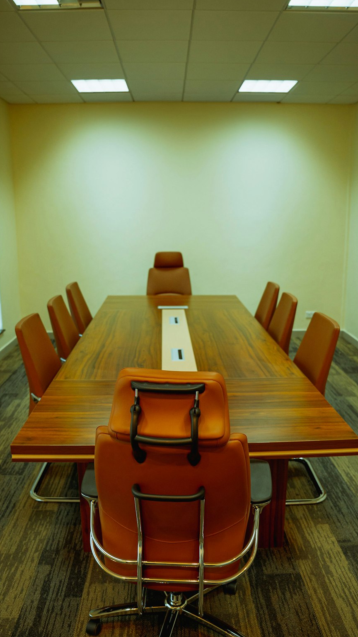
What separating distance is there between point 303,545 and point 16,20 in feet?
12.1

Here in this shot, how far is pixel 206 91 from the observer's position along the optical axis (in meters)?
5.04

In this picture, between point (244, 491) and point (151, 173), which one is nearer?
point (244, 491)

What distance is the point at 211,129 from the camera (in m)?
5.66

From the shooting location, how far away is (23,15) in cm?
307

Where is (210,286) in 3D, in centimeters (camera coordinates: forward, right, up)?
(603, 41, 42)

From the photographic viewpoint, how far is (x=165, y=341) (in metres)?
3.02

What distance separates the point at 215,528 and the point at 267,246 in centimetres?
489

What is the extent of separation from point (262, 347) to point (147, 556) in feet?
5.55

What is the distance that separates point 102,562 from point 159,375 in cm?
99

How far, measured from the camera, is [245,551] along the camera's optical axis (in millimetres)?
1448

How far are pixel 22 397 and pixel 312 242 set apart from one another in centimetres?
399

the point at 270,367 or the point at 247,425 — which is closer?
the point at 247,425

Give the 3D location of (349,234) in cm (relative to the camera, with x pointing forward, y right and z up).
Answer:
(591, 217, 107)

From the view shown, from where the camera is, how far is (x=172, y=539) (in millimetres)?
1441

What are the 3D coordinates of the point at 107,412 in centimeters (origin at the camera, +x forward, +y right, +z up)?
(194, -30, -40)

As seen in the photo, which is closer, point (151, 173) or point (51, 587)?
point (51, 587)

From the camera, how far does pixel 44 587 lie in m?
2.02

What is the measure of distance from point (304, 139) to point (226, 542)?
533cm

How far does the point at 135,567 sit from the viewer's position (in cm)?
150

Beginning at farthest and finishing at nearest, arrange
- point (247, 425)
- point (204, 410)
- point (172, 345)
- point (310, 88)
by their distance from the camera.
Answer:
point (310, 88)
point (172, 345)
point (247, 425)
point (204, 410)

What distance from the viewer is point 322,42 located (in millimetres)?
3566

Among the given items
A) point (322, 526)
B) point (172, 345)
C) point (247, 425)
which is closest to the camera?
point (247, 425)
